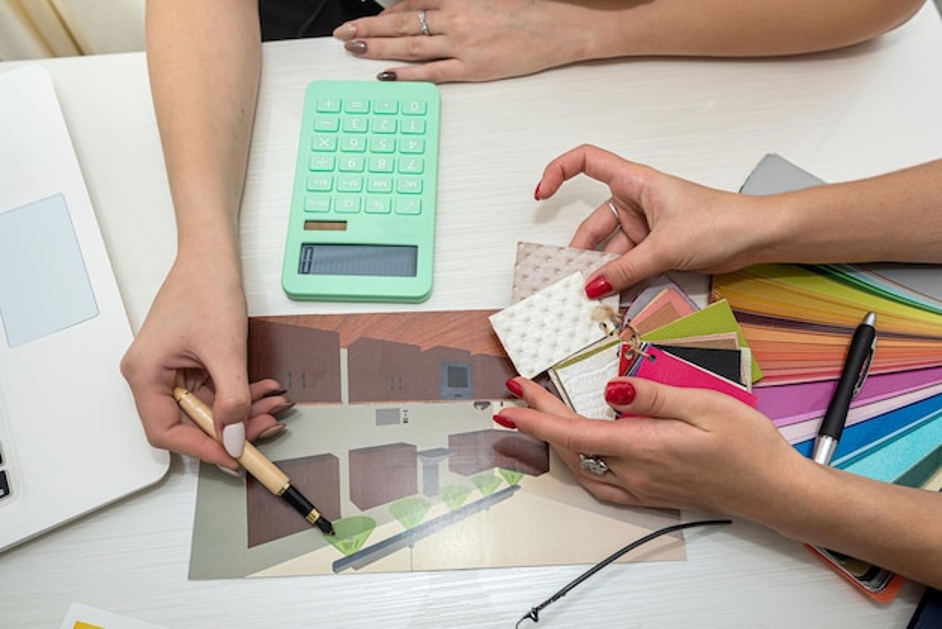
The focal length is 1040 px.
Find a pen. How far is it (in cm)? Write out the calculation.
Position in the image: (256, 464)
Edge pixels: (173, 388), (334, 534)
Size in the image = sqrt((334 - 173)**2 + (534 - 388)**2) = 217 px
True size ~ 12.5 cm
Depth = focal length * true size / size in the image = 1040 * 12.5 / 217 = 59.9 cm
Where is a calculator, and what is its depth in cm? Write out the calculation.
Position in the image: (364, 193)
Edge pixels: (349, 300), (379, 82)
Size in the image = sqrt((379 - 349)**2 + (300 - 82)**2) = 220 px
True size ~ 14.5 cm
Depth = focal length * true size / size in the image = 1040 * 14.5 / 220 = 68.5 cm
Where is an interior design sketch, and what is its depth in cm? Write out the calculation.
Position in the image: (390, 452)
Edge pixels: (200, 470), (674, 515)
Size in the image = sqrt((674 - 200)**2 + (515 - 470)**2) = 476 px
True size ~ 28.3 cm
Depth = focal length * true size / size in the image = 1040 * 28.3 / 476 = 61.8 cm
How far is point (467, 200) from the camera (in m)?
0.690
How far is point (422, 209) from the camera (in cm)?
67.8
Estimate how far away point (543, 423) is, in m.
0.588
